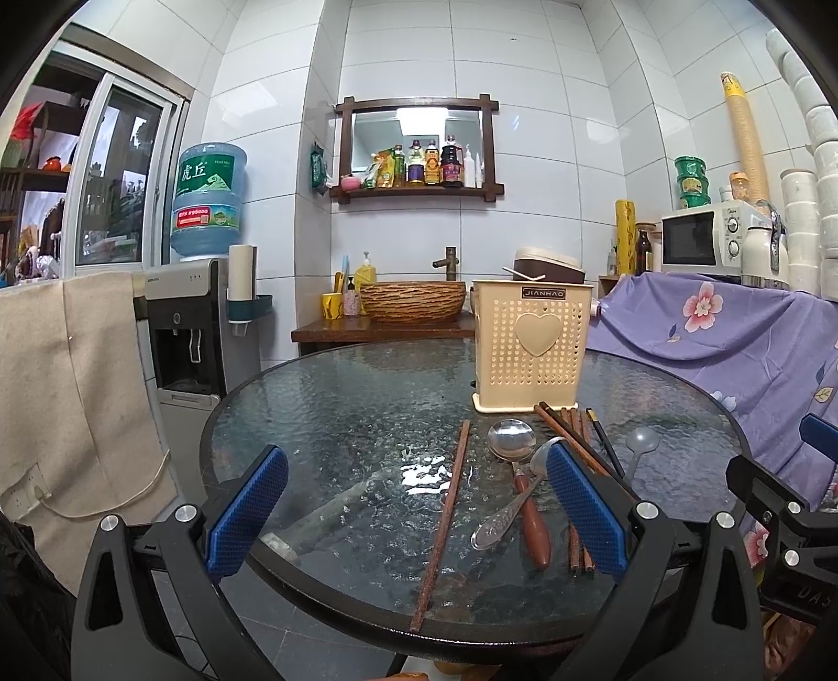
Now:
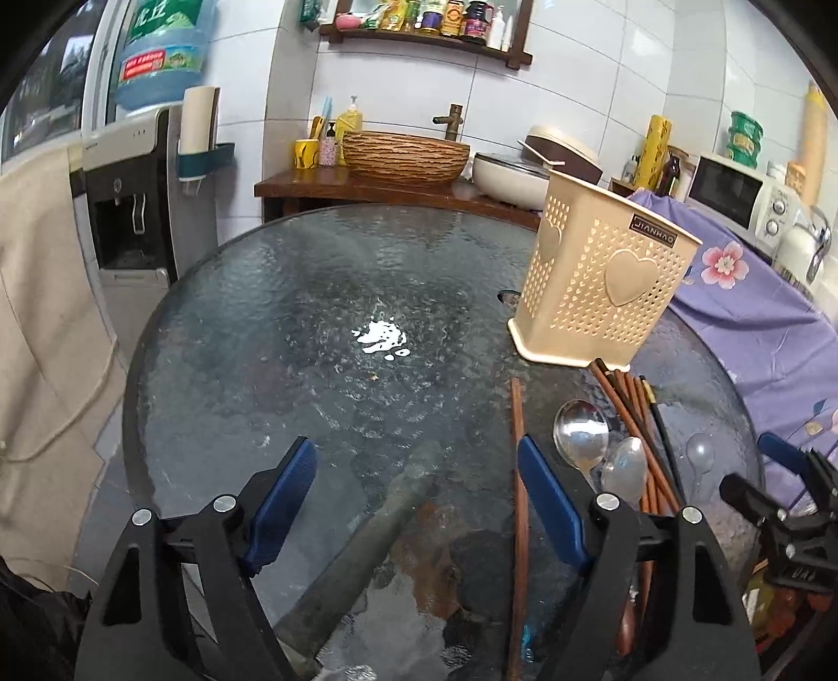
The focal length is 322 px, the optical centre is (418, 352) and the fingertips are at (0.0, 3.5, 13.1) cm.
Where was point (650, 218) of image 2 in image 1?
[536, 286]
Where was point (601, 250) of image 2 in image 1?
[506, 319]
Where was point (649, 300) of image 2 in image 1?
[565, 345]
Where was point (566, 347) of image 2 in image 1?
[512, 398]
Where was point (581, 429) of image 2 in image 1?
[503, 432]
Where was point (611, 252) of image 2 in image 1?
[515, 318]
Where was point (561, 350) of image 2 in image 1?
[509, 401]
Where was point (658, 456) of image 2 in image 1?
[586, 445]
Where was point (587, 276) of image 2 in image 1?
[503, 340]
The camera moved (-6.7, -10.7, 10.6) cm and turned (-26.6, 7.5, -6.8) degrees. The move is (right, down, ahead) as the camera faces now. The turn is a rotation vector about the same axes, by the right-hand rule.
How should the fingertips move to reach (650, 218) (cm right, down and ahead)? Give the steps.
Match in image 1: (536, 286)
Lens distortion: too large to triangulate
Depth ≈ 17.9 cm
Right of the camera ≈ 17.4 cm
Down from the camera ≈ -10.0 cm
Offset = (right, down, depth) - fingertips = (17.4, -10.0, 17.9) - (0.0, 3.5, 13.1) = (17.4, -13.5, 4.8) cm
Between the fingers? no
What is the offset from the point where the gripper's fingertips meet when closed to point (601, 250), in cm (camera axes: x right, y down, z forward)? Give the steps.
Match in image 1: (506, 319)
Lens distortion: too large to triangulate
Depth ≈ 20.1 cm
Right of the camera ≈ 13.5 cm
Down from the camera ≈ -7.5 cm
Offset = (right, down, depth) - fingertips = (13.5, -7.5, 20.1) - (0.0, 3.5, 13.1) = (13.5, -11.0, 7.0) cm
Between the fingers? no
